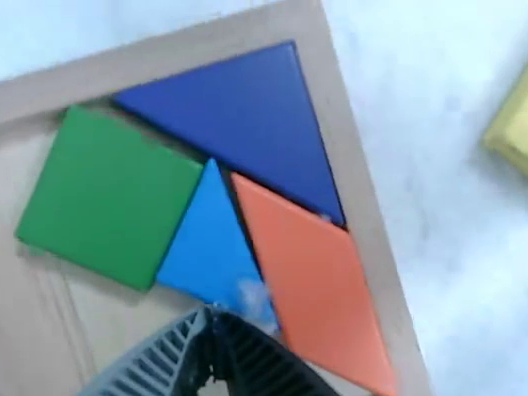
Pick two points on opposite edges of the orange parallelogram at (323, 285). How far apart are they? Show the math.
True size ~ 2.3 cm
Edges: (273, 302), (363, 272)
Size in the image = sqrt((363 - 273)**2 + (302 - 272)**2) = 95 px
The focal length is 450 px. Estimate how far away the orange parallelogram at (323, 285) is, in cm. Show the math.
Distance from the camera = focal length * true size / size in the image = 450 * 2.3 / 95 = 10.9 cm
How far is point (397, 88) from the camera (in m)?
0.109
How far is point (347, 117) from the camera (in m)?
0.107
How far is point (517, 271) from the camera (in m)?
0.117
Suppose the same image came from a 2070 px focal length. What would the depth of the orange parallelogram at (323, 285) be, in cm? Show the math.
Distance from the camera = focal length * true size / size in the image = 2070 * 2.3 / 95 = 50.1 cm
